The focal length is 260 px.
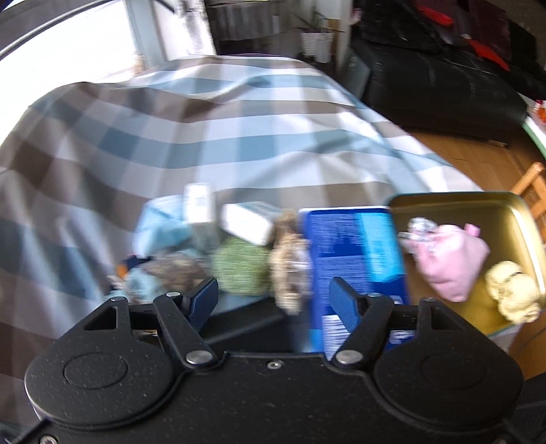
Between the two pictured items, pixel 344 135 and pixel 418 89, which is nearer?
pixel 344 135

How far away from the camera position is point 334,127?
41.0 centimetres

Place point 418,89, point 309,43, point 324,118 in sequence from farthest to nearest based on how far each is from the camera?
1. point 309,43
2. point 418,89
3. point 324,118

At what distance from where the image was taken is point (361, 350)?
0.061 metres

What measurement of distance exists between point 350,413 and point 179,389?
3.9 centimetres

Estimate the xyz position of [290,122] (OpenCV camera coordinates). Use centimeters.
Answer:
(2.7, -17.4, 42.2)

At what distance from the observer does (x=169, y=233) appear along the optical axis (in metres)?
0.259

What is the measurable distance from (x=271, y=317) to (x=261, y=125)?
0.333 m

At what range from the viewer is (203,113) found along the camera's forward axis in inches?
17.80

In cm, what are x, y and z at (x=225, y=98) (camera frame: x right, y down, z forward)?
(-10.2, -25.2, 46.9)

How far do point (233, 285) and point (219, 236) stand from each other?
56 millimetres

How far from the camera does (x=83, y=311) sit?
0.718 feet

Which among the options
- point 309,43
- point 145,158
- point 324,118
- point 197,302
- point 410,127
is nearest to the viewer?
point 197,302

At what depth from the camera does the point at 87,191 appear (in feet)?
0.889

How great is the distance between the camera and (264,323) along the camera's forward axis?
198mm

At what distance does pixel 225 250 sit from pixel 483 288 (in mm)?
325

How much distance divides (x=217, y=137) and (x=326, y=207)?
224 millimetres

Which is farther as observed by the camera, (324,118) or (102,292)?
(324,118)

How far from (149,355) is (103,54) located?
1.582 meters

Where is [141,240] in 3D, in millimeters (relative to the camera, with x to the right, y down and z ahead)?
(-147, 20, 253)

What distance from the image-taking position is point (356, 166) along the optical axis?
35.9cm

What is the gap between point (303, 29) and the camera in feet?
2.756
